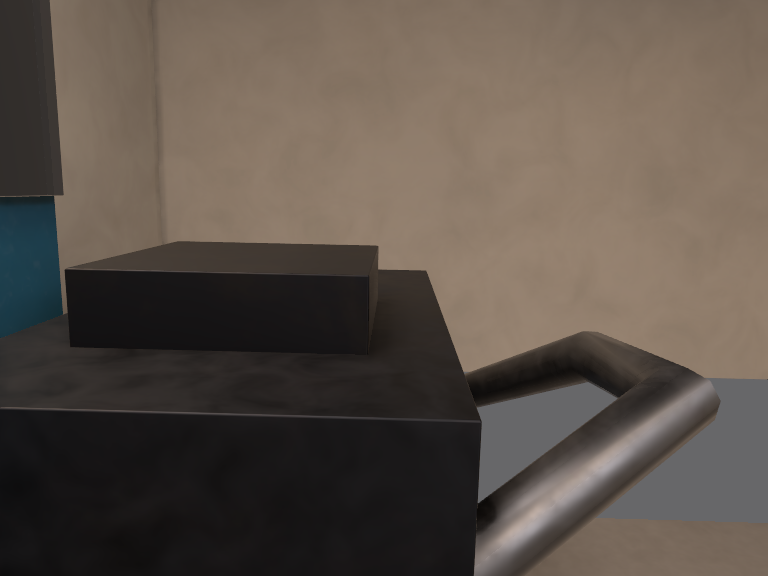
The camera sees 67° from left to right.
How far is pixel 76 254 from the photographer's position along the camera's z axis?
2.873 meters

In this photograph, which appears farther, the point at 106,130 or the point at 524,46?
the point at 524,46

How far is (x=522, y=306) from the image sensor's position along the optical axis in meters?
3.946

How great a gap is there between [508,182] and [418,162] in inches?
23.81

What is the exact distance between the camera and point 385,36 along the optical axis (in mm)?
3672

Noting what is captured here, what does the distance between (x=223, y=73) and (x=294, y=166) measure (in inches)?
28.89

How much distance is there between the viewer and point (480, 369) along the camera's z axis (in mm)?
1081

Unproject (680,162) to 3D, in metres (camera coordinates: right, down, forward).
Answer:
(1.922, -0.814, 3.765)

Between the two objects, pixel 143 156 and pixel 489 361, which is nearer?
pixel 143 156

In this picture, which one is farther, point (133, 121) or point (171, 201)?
point (171, 201)

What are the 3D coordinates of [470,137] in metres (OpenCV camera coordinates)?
(0.561, -0.976, 3.766)

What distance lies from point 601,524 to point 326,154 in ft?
8.764

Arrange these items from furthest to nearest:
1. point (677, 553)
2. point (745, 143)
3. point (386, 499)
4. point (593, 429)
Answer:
point (745, 143) → point (677, 553) → point (593, 429) → point (386, 499)

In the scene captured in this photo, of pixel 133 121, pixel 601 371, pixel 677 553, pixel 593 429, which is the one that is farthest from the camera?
pixel 133 121

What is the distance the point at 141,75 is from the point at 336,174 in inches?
52.07

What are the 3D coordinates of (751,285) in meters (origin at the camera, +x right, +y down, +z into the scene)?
(2.461, -0.017, 3.890)

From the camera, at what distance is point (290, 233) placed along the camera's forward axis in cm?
389.5

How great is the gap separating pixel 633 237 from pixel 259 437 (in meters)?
3.873

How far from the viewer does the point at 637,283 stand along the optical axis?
3903 mm

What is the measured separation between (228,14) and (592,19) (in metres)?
2.287

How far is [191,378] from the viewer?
1.628ft

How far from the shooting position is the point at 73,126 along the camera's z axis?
2820mm

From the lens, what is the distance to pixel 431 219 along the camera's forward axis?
3.860 meters
